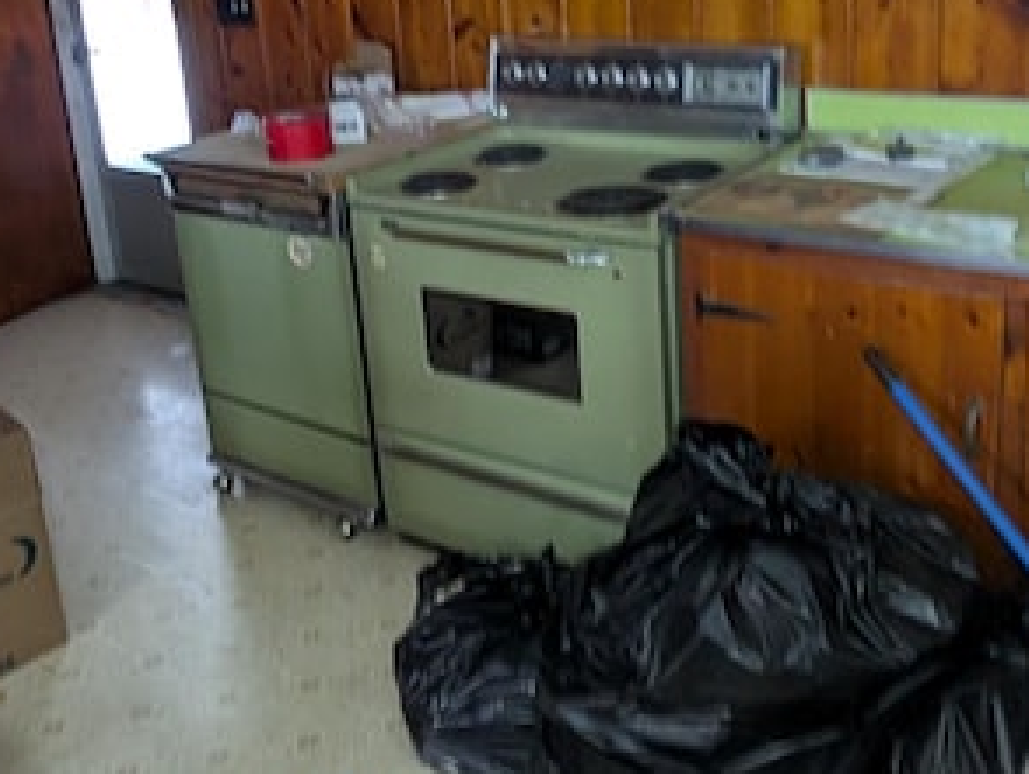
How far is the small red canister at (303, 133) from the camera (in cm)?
280.9
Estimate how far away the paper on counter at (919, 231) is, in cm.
199.8
